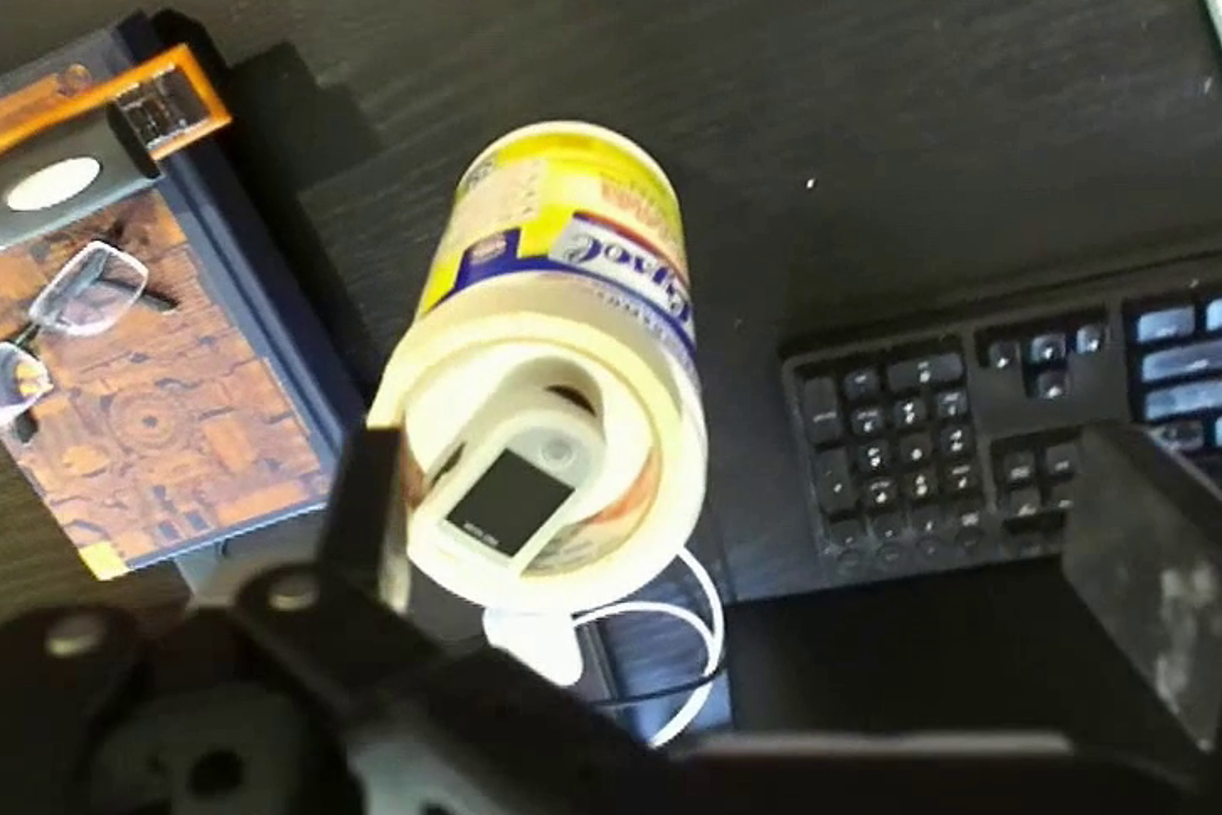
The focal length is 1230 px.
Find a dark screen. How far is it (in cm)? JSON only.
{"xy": [527, 482], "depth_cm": 36.1}
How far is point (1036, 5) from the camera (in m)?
0.515
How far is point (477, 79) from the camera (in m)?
0.546
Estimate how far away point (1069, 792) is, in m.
0.093
